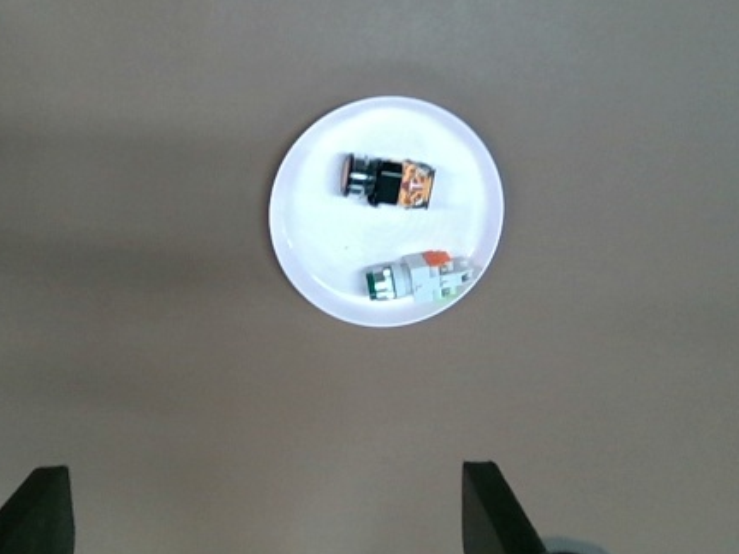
### how far away is the orange switch at <387, 182> from the camera in this shot
[inches]
Around 19.8 inches.

### how far away is pixel <715, 52> from the camera in this shot
[inches]
Around 20.9 inches.

### how far away is the white plate at <317, 235> from the camera in this shot
[inches]
Around 21.0 inches.

### how far away is pixel <173, 271> from the camera in this shot
[inches]
Around 21.0 inches.

### how far away is pixel <502, 484> from the camera in this shot
[inches]
Around 5.5 inches.

